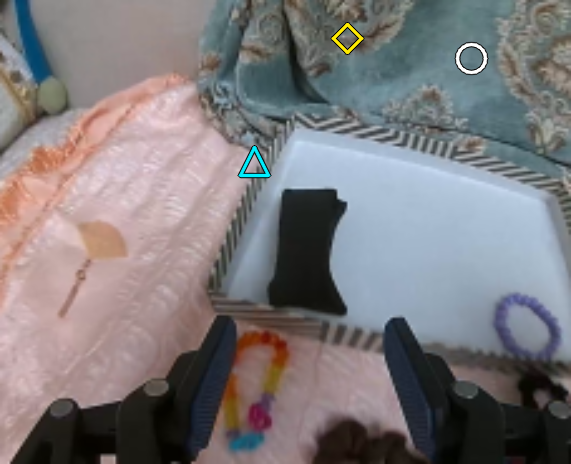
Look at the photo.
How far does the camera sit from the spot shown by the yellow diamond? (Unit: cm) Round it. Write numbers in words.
Thirty-six centimetres
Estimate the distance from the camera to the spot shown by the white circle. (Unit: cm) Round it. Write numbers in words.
Thirty-two centimetres
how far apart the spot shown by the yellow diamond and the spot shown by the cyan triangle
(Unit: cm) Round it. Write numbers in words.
Twenty centimetres
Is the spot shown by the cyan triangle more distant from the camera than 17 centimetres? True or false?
True
